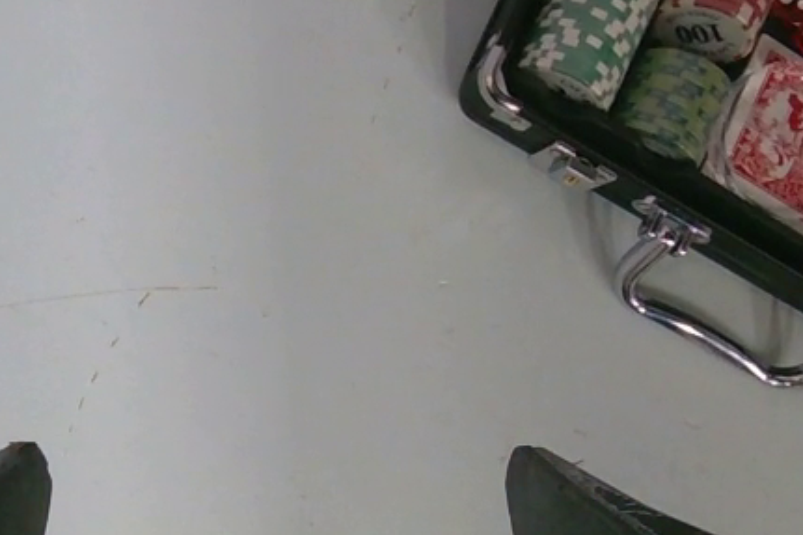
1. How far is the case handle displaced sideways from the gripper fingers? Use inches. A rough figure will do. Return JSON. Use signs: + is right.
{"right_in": 6}
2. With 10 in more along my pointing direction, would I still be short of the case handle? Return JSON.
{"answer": false}
